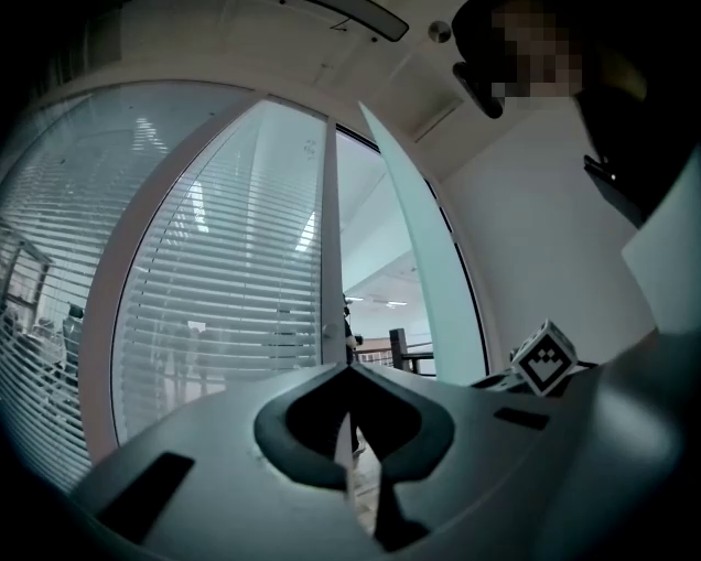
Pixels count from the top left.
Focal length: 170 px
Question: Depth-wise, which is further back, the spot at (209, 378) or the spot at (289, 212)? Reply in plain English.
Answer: Of the spot at (209, 378) and the spot at (289, 212), the one sitting further away is the spot at (289, 212).

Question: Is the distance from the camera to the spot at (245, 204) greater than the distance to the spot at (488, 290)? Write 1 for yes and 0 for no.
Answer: 0

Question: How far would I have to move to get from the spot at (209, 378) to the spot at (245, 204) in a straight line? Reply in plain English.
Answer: The vector from the spot at (209, 378) to the spot at (245, 204) has a length of 37.5 cm.

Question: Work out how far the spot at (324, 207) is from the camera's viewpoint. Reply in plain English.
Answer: The spot at (324, 207) has a depth from the camera of 45.8 cm.

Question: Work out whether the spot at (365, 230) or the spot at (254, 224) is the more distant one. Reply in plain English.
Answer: For the spot at (365, 230) versus the spot at (254, 224), the deeper object is the spot at (365, 230).

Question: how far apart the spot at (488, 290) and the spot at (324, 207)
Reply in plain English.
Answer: Going straight from the spot at (488, 290) to the spot at (324, 207) covers 123.5 cm.

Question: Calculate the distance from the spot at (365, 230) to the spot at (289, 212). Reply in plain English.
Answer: As the crow flies, the spot at (365, 230) to the spot at (289, 212) is 260.4 cm.

